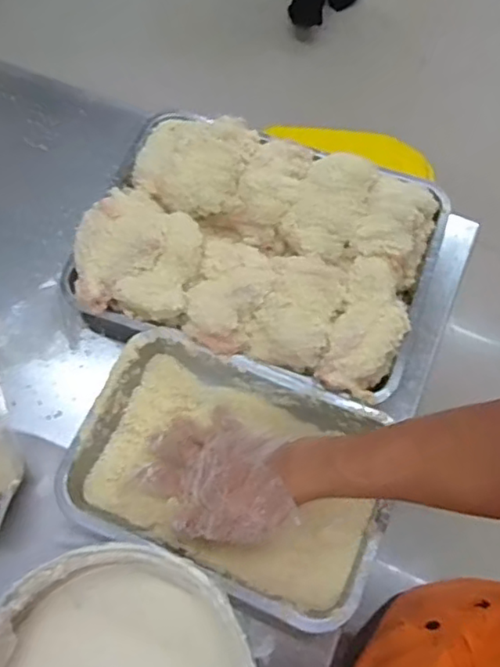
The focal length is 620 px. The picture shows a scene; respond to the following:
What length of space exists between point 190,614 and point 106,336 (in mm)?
317

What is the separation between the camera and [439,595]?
57.2cm

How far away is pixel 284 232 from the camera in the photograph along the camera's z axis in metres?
0.70

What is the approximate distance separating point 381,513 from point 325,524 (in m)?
0.05

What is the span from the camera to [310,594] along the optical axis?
581mm

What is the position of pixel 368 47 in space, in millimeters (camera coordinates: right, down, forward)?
(425, -1020, 2176)

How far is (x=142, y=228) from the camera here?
26.81 inches

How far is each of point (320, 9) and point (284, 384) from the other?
1.80 metres

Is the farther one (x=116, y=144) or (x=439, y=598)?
(x=116, y=144)

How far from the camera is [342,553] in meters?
0.59

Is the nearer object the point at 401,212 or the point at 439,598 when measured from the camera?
the point at 439,598

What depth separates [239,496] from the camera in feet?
1.81

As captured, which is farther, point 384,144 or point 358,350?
point 384,144

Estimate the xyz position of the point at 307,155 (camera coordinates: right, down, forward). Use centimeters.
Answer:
(6.7, -20.6, 71.1)

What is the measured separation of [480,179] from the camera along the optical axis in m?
2.08

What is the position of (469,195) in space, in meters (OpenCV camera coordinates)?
(0.777, -0.487, 2.146)

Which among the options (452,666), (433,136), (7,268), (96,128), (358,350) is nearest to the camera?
(452,666)

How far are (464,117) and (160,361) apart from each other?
1751 millimetres

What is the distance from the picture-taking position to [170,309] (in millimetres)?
653

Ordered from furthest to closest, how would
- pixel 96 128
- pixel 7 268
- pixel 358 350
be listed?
pixel 96 128
pixel 7 268
pixel 358 350

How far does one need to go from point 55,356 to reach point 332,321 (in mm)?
316

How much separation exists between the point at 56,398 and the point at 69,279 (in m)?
0.13

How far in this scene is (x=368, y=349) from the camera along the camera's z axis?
24.85 inches
